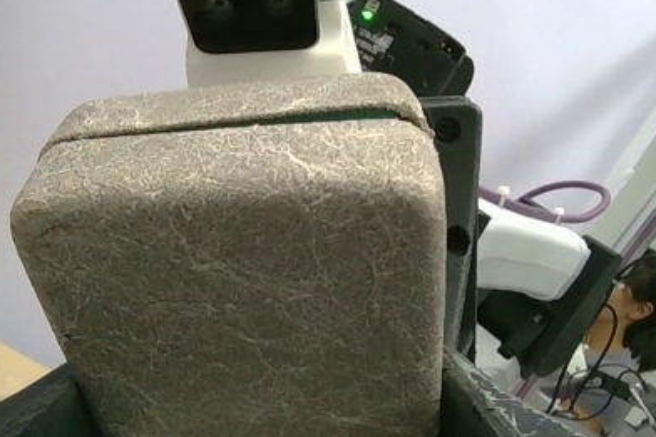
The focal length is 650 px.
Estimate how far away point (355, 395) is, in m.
0.110
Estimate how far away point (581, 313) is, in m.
0.519
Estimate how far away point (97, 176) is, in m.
0.094
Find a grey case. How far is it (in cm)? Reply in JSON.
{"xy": [233, 245], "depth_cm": 9.3}
